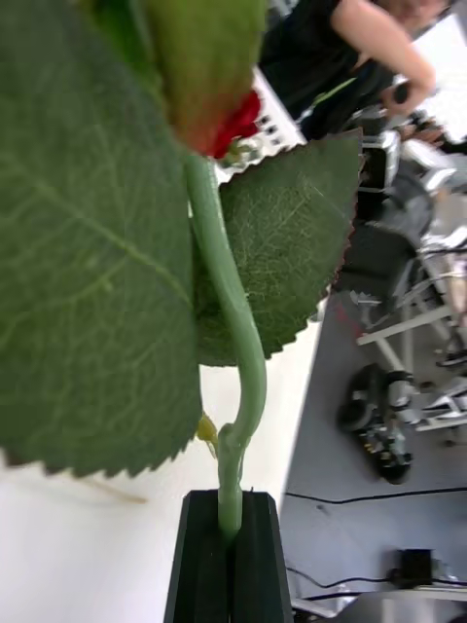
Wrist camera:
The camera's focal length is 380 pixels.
- In this picture, how far from the camera is the surface at <396, 524>?
- 2.31 m
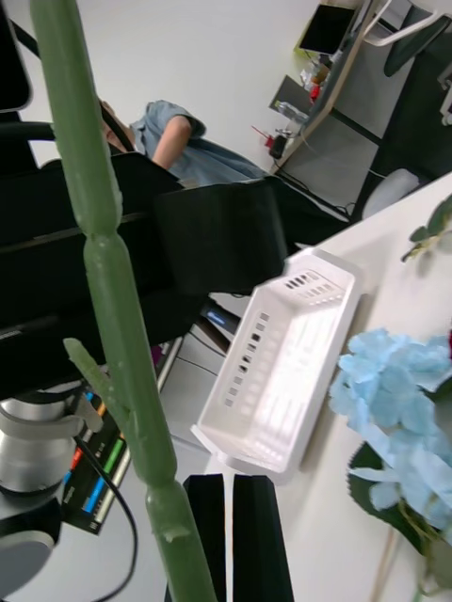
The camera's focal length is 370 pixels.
- In this picture, how far from the camera is the surface at <364, 176>?
- 2.66 m
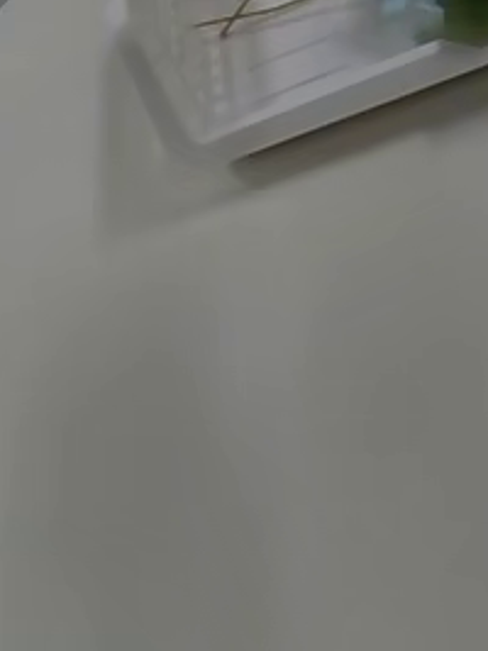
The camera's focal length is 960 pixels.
- In this picture, how far from the camera is the surface at <276, 79>?
- 0.73 m
